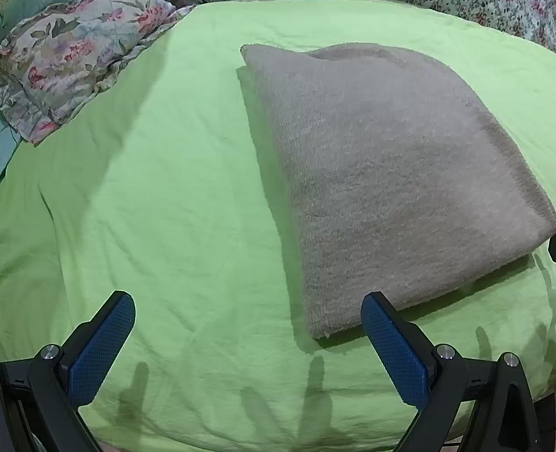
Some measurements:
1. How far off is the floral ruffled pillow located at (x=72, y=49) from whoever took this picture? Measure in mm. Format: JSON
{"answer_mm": 291}
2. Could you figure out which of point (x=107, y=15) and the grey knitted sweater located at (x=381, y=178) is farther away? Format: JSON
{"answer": "point (x=107, y=15)"}
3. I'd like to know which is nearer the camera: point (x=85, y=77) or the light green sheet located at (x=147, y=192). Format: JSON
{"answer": "light green sheet located at (x=147, y=192)"}
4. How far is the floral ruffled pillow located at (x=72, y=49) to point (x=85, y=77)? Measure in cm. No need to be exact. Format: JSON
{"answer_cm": 6}
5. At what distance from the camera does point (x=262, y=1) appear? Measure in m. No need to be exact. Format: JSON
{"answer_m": 0.42}
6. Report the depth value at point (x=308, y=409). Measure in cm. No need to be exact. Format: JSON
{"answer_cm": 15}
